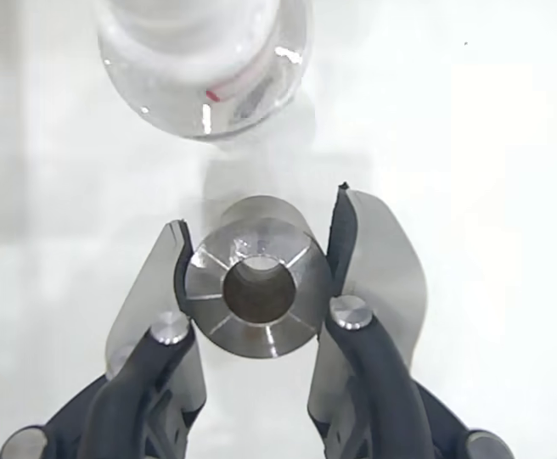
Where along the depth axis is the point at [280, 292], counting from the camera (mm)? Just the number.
104
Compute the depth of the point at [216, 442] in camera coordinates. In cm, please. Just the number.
19.0
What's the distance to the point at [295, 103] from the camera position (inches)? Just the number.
6.4
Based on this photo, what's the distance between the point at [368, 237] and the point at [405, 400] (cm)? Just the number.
4.2
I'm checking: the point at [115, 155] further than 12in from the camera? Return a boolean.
False
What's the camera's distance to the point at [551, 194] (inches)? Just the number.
6.6
